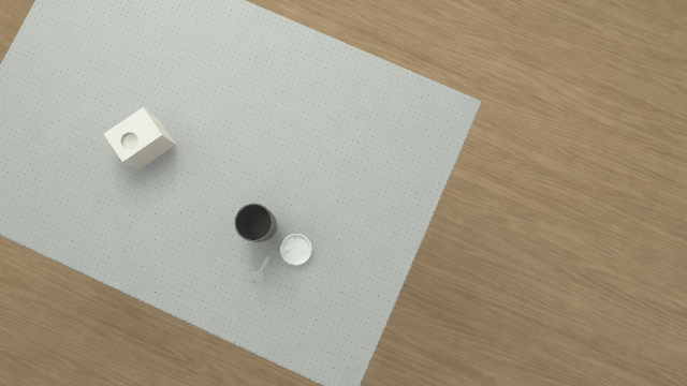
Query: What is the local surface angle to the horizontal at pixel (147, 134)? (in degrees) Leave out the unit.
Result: 0
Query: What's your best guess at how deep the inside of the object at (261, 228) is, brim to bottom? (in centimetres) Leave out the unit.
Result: 9.7
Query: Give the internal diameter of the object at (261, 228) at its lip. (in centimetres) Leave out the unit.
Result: 6.0
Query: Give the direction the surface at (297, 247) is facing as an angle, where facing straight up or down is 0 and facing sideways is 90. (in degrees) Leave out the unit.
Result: 0
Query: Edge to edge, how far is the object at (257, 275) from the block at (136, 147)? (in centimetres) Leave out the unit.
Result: 27.5
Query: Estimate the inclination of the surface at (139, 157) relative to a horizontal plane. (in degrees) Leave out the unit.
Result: 89
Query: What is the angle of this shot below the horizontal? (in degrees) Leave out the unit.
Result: 83
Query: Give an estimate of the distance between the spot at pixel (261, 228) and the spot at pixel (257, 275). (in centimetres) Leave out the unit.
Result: 8.5
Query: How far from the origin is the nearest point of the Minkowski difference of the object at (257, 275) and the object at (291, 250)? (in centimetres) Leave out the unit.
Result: 2.3
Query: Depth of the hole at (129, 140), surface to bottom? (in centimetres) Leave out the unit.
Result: 1.1
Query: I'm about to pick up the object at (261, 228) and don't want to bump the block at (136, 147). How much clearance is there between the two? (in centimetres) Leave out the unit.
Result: 19.6
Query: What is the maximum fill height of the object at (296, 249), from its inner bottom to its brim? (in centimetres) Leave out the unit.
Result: 0.8
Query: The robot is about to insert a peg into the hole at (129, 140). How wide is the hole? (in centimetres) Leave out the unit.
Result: 3.1
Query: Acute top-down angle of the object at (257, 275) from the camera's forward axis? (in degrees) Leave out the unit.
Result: 31
